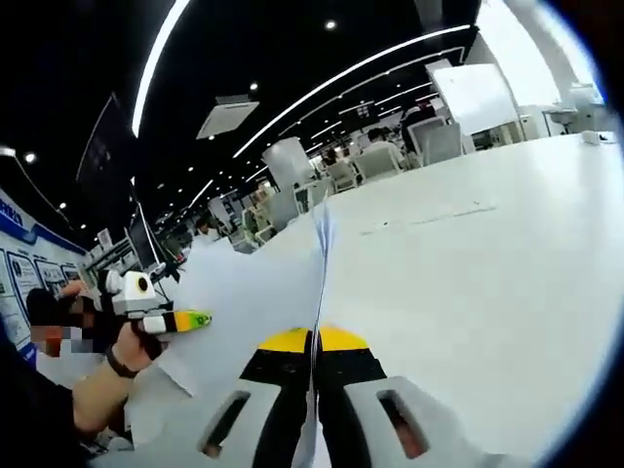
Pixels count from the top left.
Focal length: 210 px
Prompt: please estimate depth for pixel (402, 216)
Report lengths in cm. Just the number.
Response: 40.8

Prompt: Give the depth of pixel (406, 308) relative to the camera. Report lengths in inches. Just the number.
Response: 7.3

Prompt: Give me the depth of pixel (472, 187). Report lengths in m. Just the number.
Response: 0.352

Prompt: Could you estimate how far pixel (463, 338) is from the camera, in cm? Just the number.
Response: 11.7

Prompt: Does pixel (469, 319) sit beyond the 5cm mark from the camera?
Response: yep

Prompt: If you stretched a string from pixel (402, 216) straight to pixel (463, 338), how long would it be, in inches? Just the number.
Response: 12.8

